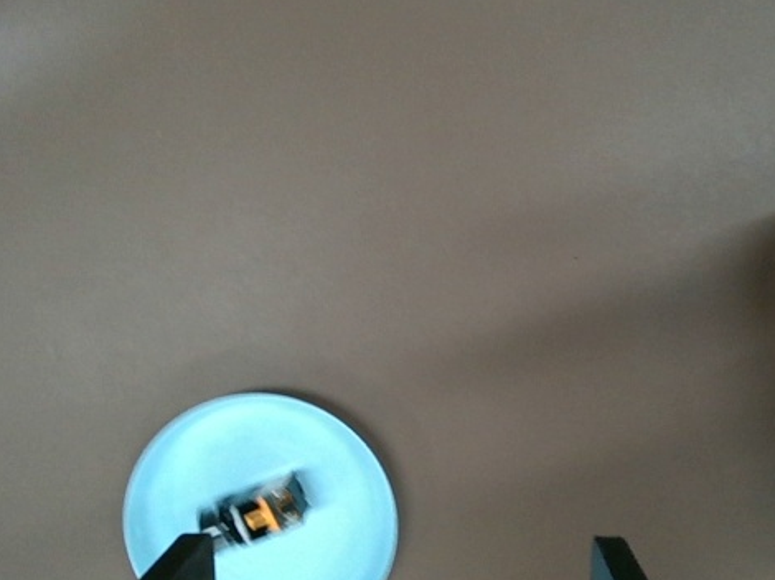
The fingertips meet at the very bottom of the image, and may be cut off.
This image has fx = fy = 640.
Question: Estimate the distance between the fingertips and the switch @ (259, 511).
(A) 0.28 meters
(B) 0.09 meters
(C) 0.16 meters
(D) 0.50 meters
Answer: (A)

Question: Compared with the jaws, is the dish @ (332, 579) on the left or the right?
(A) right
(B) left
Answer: (B)

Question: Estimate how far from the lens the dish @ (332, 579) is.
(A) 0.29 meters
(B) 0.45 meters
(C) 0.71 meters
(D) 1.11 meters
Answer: (B)

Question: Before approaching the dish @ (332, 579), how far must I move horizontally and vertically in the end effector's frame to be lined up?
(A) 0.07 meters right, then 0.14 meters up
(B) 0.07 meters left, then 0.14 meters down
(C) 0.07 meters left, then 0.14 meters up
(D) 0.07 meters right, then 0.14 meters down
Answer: (B)

